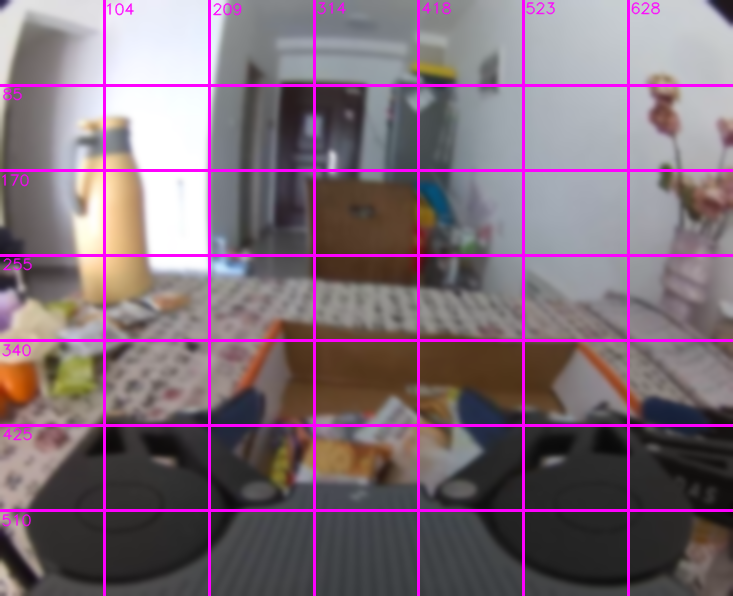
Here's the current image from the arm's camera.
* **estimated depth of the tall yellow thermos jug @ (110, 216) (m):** 0.42
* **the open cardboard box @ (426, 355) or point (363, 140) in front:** open cardboard box @ (426, 355)
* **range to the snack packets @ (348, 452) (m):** 0.20
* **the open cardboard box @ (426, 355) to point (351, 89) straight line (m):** 4.65
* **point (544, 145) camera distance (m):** 1.30
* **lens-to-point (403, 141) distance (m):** 2.71
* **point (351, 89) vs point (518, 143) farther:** point (351, 89)
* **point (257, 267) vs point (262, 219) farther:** point (262, 219)
